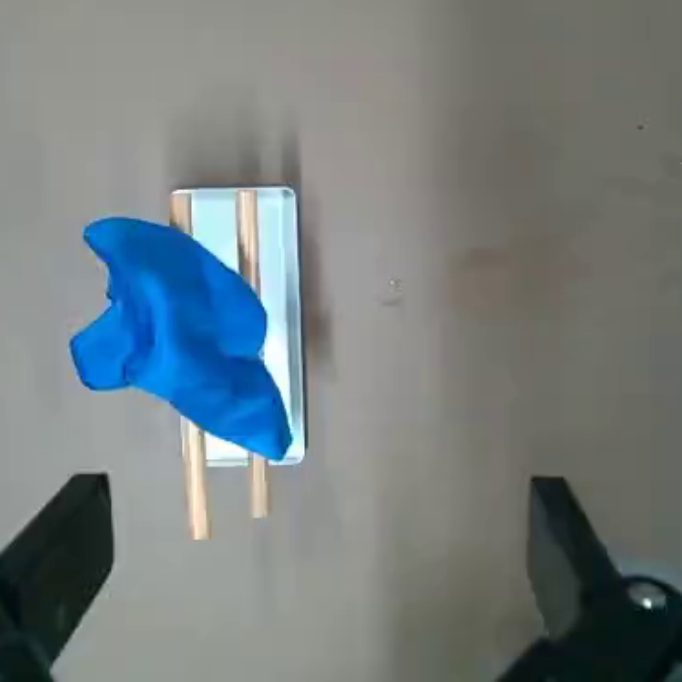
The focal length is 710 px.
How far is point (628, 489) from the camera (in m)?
0.631
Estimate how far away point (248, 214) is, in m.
0.495
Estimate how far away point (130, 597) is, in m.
0.638
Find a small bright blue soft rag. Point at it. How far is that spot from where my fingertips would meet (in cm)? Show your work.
Where the fingertips would meet: pixel (324, 487), depth ≈ 15.6 cm
Small bright blue soft rag: pixel (179, 334), depth ≈ 43.0 cm
Forward = object depth − fingertip depth = 43.0 − 15.6 = 27.4 cm
Right of the fingertips ≈ -10.3 cm
Down from the fingertips ≈ -0.4 cm
Total distance = √(forward² + right² + down²) = √(27.4² + (-10.3)² + (-0.4)²) = 29.3 cm
